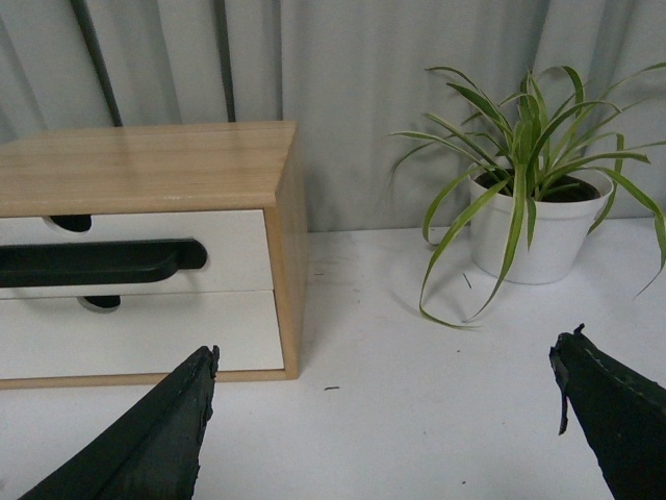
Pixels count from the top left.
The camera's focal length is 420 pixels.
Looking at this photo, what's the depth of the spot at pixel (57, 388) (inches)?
17.3
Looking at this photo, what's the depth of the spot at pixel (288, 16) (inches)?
20.6
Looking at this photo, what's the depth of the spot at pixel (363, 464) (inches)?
13.9
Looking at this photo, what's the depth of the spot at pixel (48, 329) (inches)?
15.5
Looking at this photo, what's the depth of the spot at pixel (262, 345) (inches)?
16.1
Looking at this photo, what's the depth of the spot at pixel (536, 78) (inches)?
22.1
